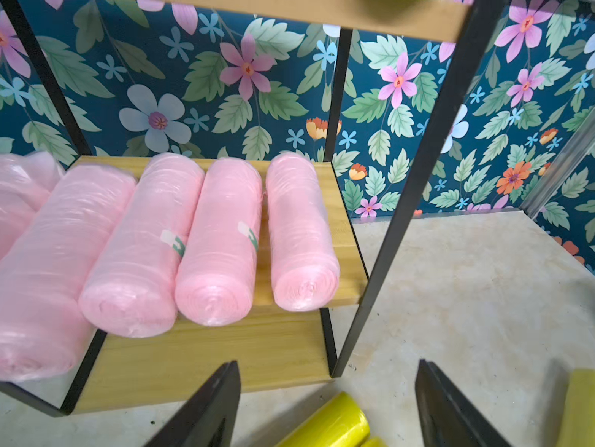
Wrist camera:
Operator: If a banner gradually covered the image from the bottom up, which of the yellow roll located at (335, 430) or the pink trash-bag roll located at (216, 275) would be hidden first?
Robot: the yellow roll
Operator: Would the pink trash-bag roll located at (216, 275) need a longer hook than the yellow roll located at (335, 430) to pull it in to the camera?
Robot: no
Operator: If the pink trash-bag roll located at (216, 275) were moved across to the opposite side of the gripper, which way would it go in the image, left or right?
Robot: right
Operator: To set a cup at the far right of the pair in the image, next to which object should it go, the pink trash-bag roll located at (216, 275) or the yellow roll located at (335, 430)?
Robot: the yellow roll
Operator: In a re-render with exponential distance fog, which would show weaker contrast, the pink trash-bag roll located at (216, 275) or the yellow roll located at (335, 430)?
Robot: the yellow roll
